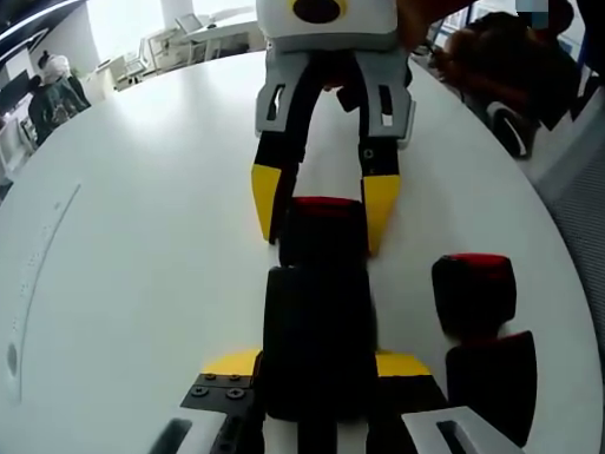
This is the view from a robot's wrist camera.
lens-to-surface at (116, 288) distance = 5.9 inches
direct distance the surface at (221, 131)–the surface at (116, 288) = 7.7 inches
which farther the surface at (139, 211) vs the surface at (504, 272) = The surface at (139, 211)
